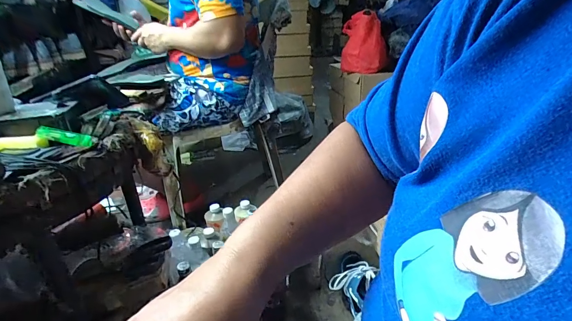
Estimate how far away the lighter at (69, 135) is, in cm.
48.9
